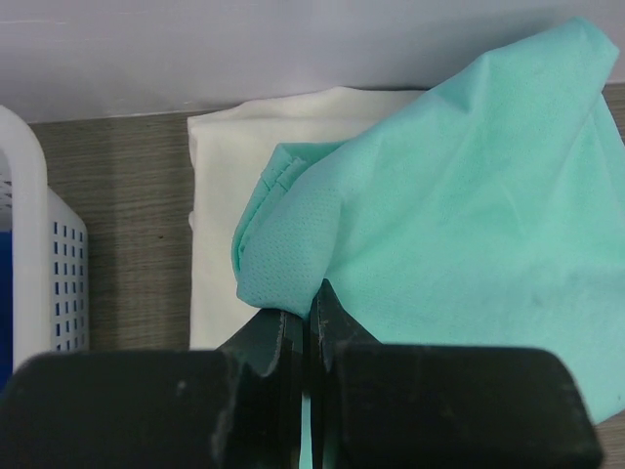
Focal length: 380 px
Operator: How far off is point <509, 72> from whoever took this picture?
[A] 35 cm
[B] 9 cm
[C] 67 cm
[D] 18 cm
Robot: D
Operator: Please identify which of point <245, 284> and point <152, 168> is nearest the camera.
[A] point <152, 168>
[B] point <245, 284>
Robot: B
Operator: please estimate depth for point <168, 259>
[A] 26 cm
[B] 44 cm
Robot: A
